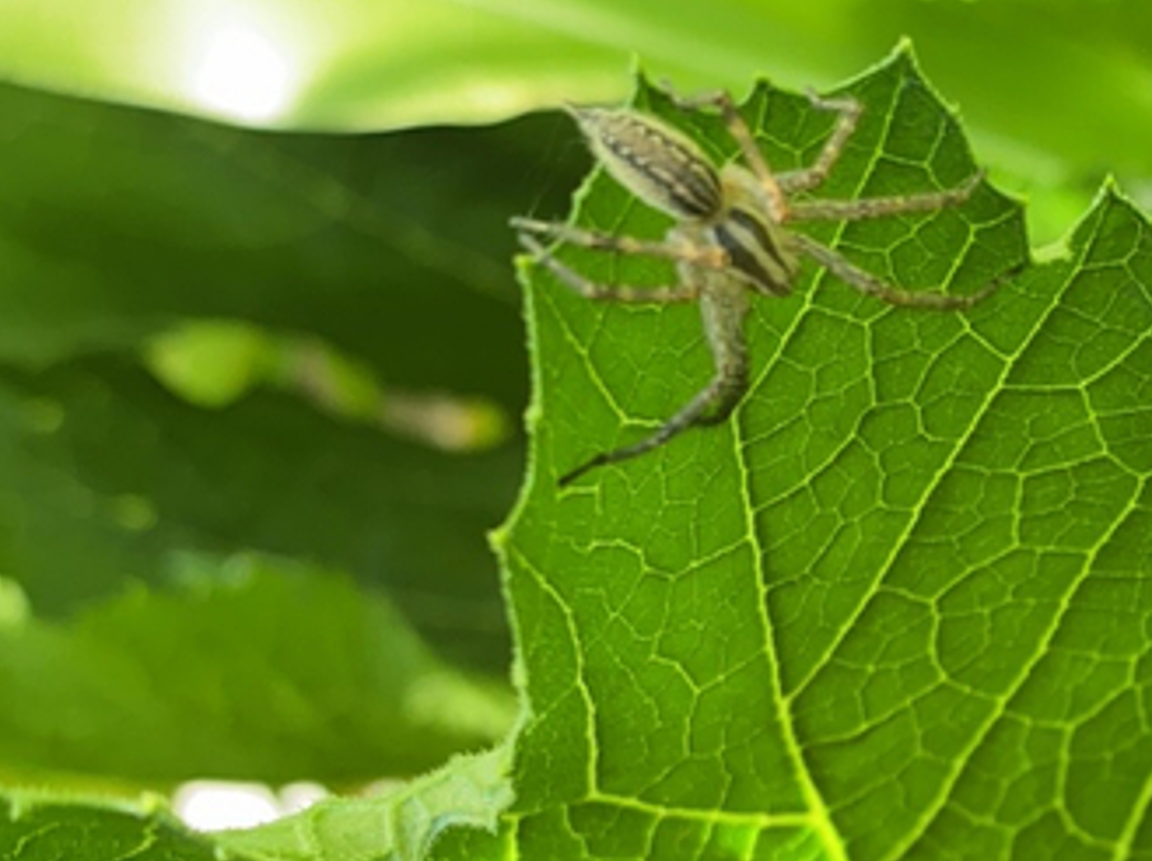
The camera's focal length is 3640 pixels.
measured depth of the point at (124, 246) (millimeters): 349
the spider at (723, 239) z-depth (millimeters): 222
the point at (239, 635) observed depth (millimeters): 309
3D distance between the spider at (723, 239) and the point at (901, 467) (millimeters): 18
Euclidean the point at (702, 656)–the point at (124, 246) (millimeters): 141
